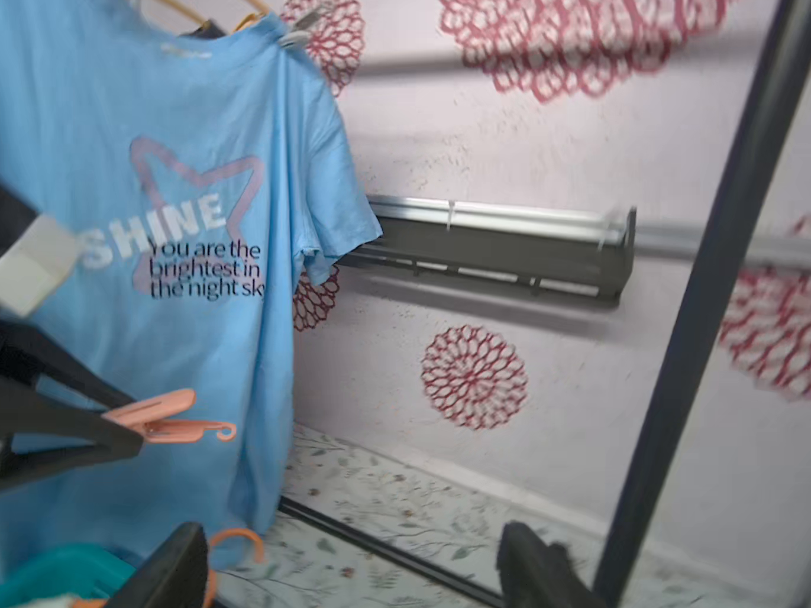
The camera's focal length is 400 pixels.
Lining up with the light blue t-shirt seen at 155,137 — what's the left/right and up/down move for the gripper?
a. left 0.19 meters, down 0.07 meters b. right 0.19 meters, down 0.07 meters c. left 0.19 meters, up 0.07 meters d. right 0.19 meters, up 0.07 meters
c

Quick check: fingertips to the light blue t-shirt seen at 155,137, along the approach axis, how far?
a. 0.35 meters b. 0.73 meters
a

